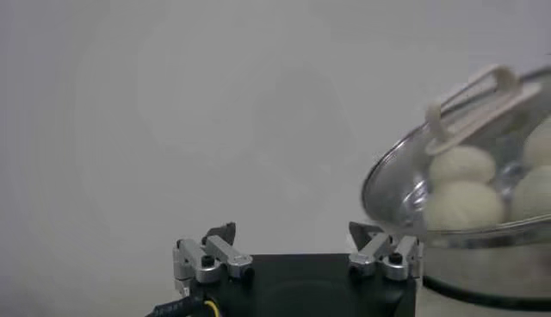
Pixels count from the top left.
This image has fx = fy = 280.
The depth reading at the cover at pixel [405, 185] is 359 mm.
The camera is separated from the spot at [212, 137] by 591 mm.
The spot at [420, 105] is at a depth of 574 mm.
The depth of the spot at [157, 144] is 595 mm.
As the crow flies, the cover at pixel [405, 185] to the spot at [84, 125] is 618 mm.
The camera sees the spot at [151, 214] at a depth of 626 mm.
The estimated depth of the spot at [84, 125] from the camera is 590 mm.
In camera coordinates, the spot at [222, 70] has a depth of 565 mm.
